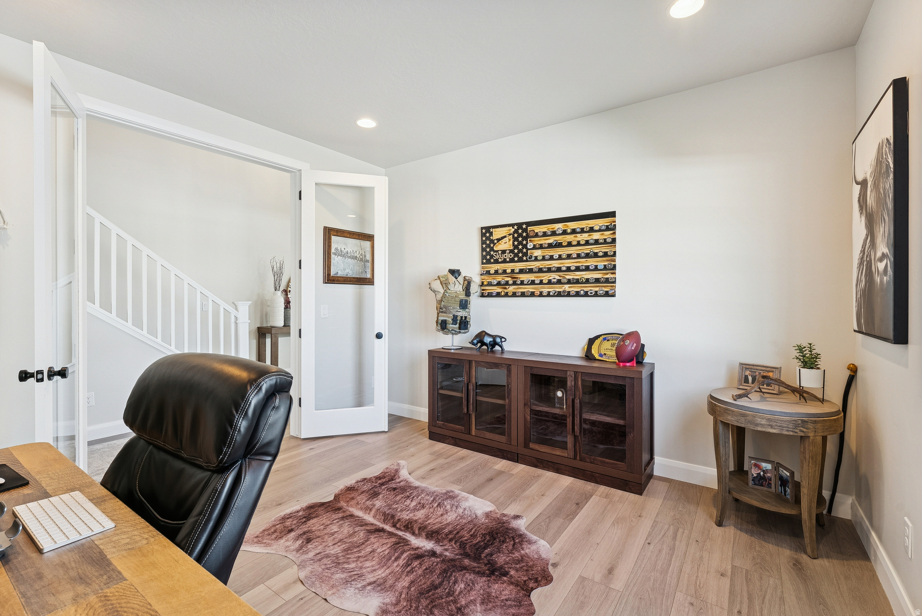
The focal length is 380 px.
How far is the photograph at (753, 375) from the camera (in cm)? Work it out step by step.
Opposite edges: (738, 372), (780, 377)
True span ≈ 26.6 cm
Span in pixels = √((780 - 738)² + (377 - 372)²) = 42 px
Distance = focal length × true span / span in pixels = 380 × 26.6 / 42 = 240.7 cm
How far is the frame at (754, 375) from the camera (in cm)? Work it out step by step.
Opposite edges: (738, 373), (779, 378)
True span ≈ 26.5 cm
Span in pixels = √((779 - 738)² + (378 - 373)²) = 41 px
Distance = focal length × true span / span in pixels = 380 × 26.5 / 41 = 245.6 cm
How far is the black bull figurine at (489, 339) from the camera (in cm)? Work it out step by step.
Opposite edges: (469, 342), (503, 345)
True span ≈ 30.7 cm
Span in pixels = √((503 - 469)² + (345 - 342)²) = 34 px
Distance = focal length × true span / span in pixels = 380 × 30.7 / 34 = 343.1 cm
